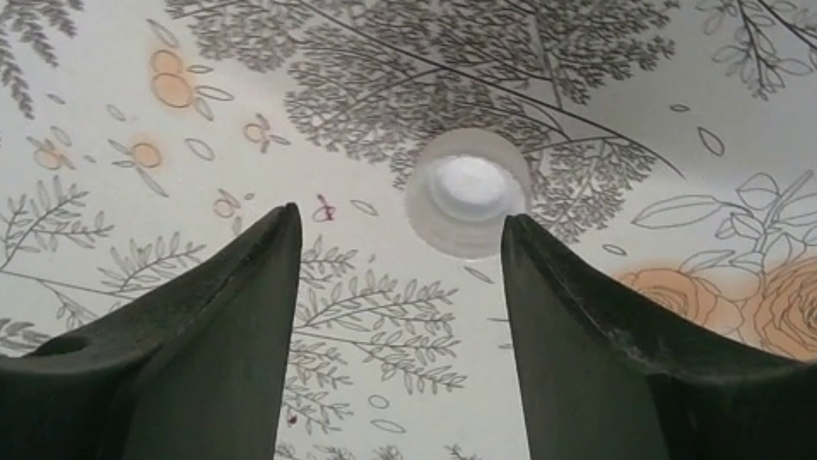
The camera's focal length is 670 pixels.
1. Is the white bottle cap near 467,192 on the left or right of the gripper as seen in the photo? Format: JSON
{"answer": "right"}
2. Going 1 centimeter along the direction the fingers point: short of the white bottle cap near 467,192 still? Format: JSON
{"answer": true}
